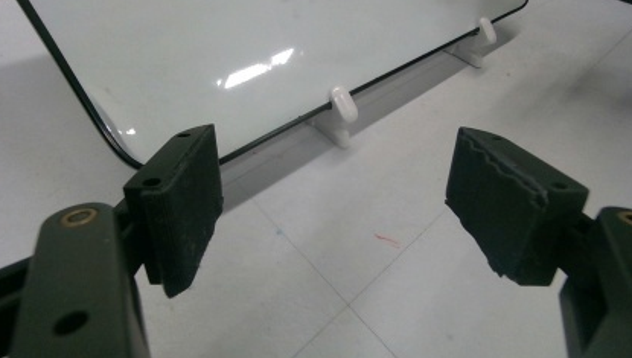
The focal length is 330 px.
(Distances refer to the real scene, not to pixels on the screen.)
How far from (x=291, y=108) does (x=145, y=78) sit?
0.237ft

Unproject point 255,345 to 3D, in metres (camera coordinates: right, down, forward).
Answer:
(-0.026, 0.070, 0.139)

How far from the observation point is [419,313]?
0.155 metres

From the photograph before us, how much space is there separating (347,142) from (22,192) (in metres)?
0.183

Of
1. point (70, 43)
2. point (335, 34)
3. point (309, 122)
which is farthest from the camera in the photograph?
point (309, 122)

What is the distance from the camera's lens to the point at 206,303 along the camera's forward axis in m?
0.147

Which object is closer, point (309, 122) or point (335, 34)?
point (335, 34)

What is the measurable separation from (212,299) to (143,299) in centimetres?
3.0

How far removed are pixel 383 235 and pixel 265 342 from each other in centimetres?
7.9

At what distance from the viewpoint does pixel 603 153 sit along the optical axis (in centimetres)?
24.4

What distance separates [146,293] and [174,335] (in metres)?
0.024

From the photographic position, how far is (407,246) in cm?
17.6

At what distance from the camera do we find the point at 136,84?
14.3cm

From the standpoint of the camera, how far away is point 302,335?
14.3cm

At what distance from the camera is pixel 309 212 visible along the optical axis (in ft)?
0.600

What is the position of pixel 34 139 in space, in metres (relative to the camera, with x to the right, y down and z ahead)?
(-0.168, -0.024, 0.195)

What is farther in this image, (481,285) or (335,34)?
(335,34)

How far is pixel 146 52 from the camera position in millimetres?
145

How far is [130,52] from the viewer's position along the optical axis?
0.464 feet

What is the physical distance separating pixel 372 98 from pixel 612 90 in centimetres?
23.4

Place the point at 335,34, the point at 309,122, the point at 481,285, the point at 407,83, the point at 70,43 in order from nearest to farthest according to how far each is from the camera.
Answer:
the point at 70,43, the point at 481,285, the point at 335,34, the point at 309,122, the point at 407,83

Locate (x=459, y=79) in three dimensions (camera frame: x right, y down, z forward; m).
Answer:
(0.122, -0.084, 0.281)
